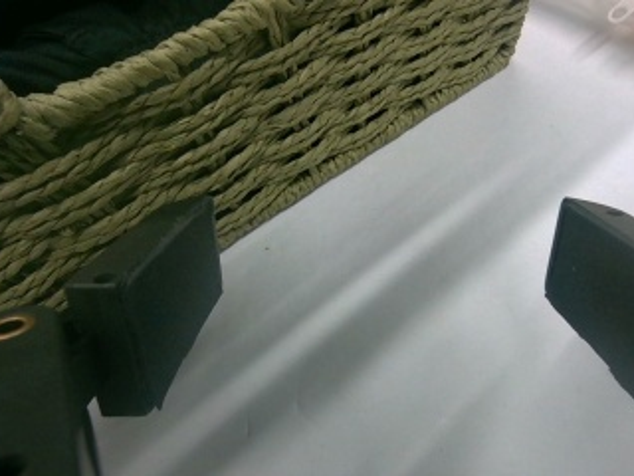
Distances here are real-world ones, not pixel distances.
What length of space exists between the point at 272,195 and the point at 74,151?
0.06m

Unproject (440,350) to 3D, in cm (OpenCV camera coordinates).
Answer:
(3.5, 3.2, 12.0)

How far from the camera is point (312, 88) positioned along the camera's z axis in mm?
124

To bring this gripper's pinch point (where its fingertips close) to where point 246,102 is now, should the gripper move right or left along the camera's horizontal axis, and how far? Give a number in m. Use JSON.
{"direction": "left", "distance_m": 0.033}

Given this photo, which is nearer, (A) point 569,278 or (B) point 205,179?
(A) point 569,278

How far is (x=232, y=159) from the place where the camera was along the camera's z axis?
0.12m

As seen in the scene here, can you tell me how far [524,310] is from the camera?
12.2cm

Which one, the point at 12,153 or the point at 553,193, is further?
the point at 553,193

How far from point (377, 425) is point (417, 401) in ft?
0.04

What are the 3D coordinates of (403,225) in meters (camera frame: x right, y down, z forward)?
(0.029, -0.004, 0.144)

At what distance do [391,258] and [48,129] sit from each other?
95 millimetres

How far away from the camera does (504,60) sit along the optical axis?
0.17 m

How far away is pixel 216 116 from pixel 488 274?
91mm

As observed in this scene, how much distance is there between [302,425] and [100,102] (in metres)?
0.09

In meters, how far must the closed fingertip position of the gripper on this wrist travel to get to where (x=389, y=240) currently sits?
0.04

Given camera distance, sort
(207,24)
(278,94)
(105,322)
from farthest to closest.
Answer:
(278,94), (207,24), (105,322)

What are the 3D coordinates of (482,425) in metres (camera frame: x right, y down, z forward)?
(0.043, 0.049, 0.107)

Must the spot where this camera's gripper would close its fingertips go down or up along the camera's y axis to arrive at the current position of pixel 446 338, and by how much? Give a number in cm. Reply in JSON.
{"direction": "down", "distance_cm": 3.3}

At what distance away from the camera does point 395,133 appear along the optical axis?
16.1 centimetres

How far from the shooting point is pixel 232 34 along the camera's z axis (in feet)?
0.32

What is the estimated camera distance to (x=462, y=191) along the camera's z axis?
0.15 m

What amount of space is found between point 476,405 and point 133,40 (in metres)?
0.13

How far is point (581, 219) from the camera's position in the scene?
0.08 metres

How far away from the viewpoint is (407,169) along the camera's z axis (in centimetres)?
15.7

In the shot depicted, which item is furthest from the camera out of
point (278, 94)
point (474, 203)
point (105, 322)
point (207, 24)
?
point (474, 203)

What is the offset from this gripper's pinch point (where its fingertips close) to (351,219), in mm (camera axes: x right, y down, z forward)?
(-3, -2, 41)

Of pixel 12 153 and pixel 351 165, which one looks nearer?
pixel 12 153
